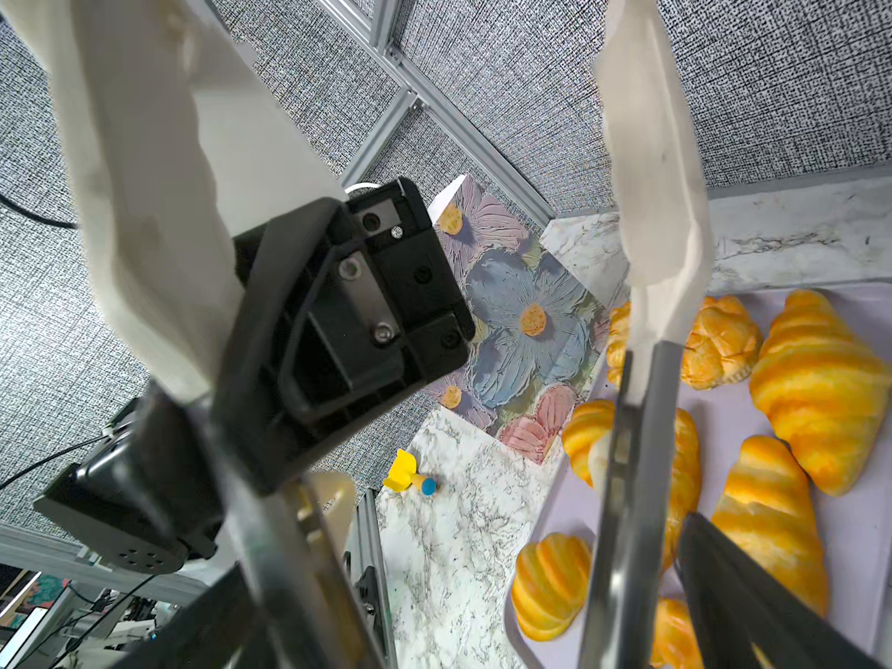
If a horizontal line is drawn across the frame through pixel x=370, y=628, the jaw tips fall above it.
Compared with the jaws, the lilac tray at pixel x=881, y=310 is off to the right.
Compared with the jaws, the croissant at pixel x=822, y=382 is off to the right.
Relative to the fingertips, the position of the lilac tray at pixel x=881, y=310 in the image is higher.
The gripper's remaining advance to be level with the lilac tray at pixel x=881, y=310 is 19.0 cm.
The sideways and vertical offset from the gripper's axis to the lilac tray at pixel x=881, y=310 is 29.0 cm to the right and 3.2 cm down.
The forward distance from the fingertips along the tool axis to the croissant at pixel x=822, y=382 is 14.0 cm.
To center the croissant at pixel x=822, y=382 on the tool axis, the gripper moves 21.6 cm to the right and 5.7 cm down.
